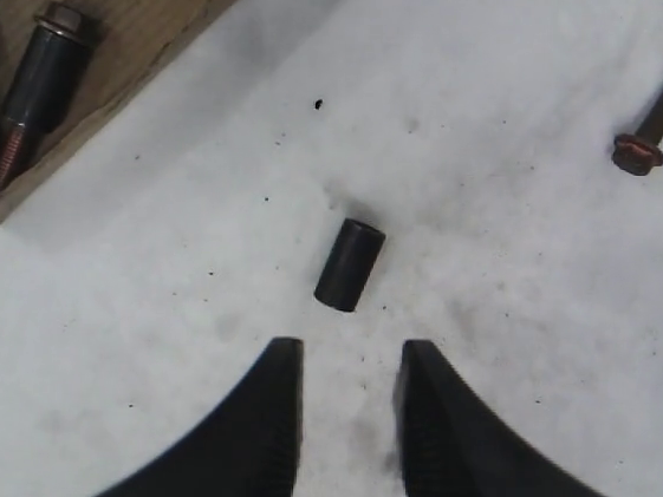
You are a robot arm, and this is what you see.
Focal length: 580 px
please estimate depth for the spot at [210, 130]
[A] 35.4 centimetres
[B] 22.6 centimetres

[B] 22.6 centimetres

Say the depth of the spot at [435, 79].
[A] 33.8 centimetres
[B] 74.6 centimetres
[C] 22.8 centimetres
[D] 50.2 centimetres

[C] 22.8 centimetres

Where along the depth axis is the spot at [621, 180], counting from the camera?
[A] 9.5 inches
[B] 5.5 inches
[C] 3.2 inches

[A] 9.5 inches

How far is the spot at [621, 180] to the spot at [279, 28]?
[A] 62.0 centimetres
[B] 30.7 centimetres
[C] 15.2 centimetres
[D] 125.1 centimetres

[C] 15.2 centimetres

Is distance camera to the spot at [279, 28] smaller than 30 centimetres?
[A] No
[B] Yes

[B] Yes

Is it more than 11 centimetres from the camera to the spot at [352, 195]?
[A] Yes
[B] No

[A] Yes

